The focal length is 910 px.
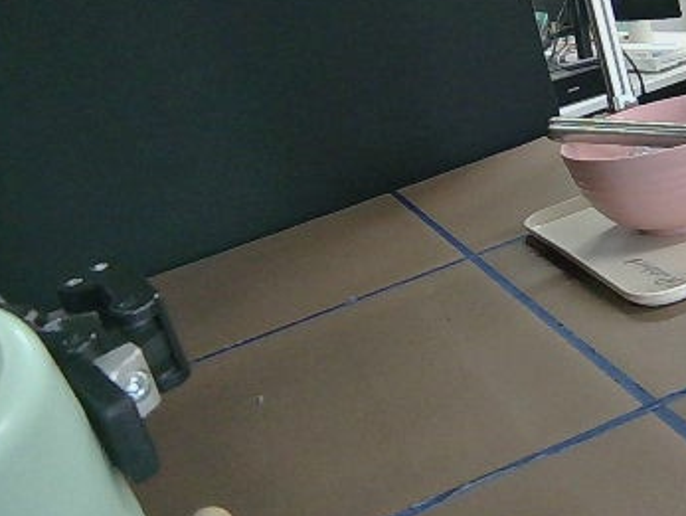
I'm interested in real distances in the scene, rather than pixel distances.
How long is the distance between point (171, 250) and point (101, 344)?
99.8cm

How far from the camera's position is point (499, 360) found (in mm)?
716

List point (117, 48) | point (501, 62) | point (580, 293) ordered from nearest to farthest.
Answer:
point (580, 293), point (117, 48), point (501, 62)

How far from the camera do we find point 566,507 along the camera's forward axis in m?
0.52

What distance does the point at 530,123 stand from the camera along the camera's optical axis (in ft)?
4.51

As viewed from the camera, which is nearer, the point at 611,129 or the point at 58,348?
the point at 58,348

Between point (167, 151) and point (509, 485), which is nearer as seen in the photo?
point (509, 485)

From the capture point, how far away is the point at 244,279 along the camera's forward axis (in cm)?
115.3

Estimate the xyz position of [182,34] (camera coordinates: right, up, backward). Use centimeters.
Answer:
(-21.5, 30.1, -124.4)

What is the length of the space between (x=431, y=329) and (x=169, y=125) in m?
0.60

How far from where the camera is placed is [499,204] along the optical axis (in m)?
1.11

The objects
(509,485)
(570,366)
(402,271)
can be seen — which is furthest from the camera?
(402,271)

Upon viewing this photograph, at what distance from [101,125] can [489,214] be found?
537mm

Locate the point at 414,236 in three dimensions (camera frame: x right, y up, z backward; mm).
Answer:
(86, 26, -1106)

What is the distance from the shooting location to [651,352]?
0.64m

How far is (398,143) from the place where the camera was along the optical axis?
1.33 metres

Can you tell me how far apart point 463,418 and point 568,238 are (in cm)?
32.2

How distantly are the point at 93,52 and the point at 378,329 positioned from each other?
61.4cm

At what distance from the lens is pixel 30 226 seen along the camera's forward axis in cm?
127.0

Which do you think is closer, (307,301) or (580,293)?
(580,293)

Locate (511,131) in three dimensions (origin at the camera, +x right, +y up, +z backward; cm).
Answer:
(25.5, 19.2, -136.9)

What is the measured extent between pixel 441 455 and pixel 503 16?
0.88 m

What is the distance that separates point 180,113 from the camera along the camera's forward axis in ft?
4.16
